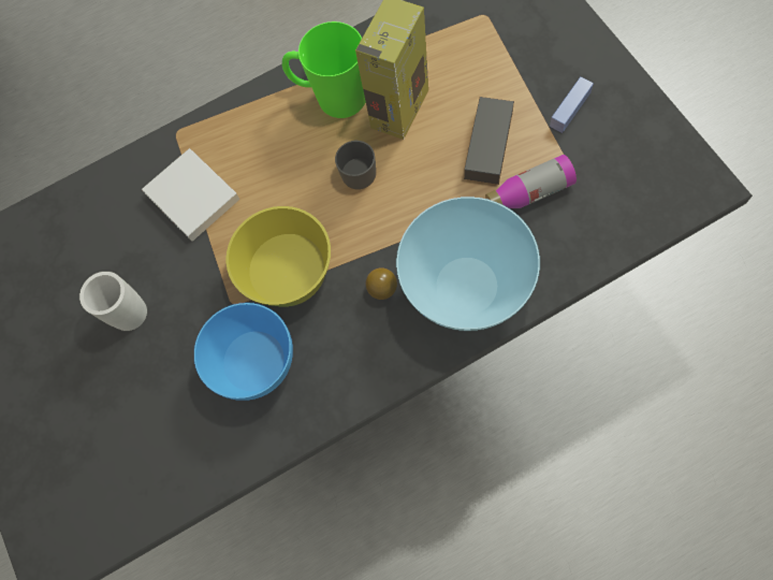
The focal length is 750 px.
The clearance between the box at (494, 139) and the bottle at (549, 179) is 1.0 cm.
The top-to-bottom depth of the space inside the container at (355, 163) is 4.2 cm.
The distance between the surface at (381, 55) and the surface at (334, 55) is 19.1 cm.
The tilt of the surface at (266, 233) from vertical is 17°.
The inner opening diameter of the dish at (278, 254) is 13.6 cm.
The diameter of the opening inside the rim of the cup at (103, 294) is 5.0 cm.
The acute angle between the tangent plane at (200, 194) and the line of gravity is 90°.
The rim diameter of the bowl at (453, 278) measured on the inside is 17.4 cm.
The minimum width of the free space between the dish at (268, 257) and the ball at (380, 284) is 5.4 cm.
